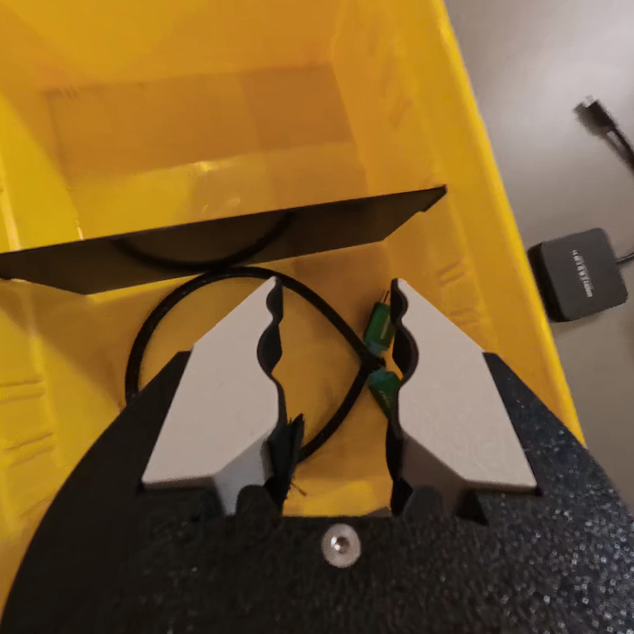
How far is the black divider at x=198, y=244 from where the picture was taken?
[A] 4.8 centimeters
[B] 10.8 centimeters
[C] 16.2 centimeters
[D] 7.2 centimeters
[C]
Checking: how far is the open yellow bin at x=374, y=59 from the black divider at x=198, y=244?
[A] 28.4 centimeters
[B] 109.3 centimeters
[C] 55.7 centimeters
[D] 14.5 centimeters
[D]
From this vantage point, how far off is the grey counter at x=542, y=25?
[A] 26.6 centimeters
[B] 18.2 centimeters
[A]
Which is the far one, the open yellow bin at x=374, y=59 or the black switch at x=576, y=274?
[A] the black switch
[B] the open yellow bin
[A]
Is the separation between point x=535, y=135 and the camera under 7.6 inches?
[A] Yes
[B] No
[B]
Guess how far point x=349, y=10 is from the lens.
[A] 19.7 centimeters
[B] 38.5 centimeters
[A]
